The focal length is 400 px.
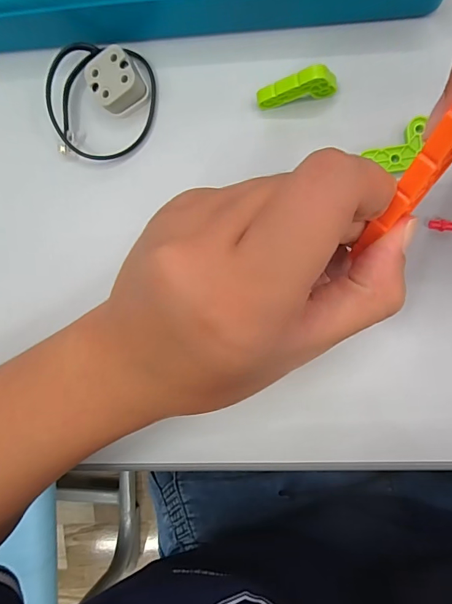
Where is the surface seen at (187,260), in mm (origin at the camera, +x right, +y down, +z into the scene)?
(-10, -10, 98)

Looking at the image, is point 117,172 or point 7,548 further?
point 7,548

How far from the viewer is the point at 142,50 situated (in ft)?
0.72

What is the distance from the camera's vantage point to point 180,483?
1.289 feet

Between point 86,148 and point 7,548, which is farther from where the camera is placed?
point 7,548

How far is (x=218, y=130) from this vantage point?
0.22 m

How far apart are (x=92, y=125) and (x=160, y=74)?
0.156 ft

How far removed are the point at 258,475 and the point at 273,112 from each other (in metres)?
0.29

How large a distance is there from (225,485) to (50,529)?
34.4cm

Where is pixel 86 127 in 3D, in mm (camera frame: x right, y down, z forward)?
(-79, -99, 228)

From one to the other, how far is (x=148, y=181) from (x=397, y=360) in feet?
0.55

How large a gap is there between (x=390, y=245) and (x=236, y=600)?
186 millimetres

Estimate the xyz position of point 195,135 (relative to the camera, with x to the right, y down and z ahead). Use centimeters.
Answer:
(-1.7, -9.2, 22.3)

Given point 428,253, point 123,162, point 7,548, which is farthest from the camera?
point 7,548

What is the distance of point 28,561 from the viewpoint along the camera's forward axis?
0.53 m

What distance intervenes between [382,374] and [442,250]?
7.0 cm

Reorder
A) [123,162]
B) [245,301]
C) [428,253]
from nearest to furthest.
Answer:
[245,301] < [428,253] < [123,162]

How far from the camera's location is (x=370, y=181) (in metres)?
0.10

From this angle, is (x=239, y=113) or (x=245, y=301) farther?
(x=239, y=113)

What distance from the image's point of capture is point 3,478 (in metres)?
0.17

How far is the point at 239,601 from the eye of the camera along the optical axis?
7.79 inches

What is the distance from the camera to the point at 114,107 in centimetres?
21.2

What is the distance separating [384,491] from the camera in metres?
0.34
